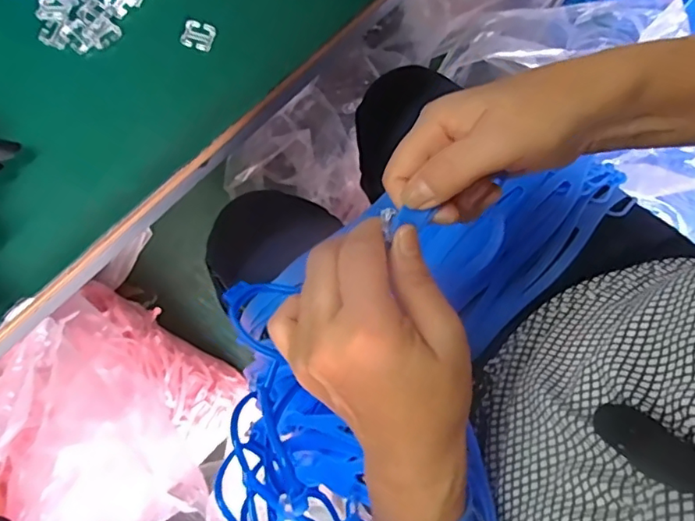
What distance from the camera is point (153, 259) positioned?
1.045 m

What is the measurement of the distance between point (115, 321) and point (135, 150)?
1.681ft

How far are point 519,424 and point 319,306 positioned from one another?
0.163 m

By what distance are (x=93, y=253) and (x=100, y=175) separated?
48mm

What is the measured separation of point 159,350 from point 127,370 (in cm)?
8.4

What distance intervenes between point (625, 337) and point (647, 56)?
0.154 metres

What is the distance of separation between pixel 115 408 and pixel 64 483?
0.150m

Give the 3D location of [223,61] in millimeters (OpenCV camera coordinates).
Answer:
(-79, -127, 343)

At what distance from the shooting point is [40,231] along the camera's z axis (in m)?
0.326

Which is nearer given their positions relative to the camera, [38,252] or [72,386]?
[38,252]

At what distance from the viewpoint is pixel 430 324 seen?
0.781 ft

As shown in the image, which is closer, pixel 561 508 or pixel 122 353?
pixel 561 508

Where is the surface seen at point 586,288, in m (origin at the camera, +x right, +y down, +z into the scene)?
(0.180, 0.021, 0.401)

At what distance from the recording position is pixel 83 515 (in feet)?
1.966

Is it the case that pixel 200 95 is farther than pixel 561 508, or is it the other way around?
pixel 200 95

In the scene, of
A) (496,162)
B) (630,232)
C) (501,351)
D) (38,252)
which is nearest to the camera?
(496,162)

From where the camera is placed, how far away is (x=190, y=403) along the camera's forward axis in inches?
34.37

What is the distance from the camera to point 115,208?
0.327 m

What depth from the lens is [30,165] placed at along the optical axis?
0.332 metres

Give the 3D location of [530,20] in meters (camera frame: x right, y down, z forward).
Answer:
(0.255, -0.333, 0.735)

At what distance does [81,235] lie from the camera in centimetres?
32.4

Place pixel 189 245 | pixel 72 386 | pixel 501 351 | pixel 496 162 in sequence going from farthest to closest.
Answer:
pixel 189 245 → pixel 72 386 → pixel 501 351 → pixel 496 162

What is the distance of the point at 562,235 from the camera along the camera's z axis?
0.445 metres
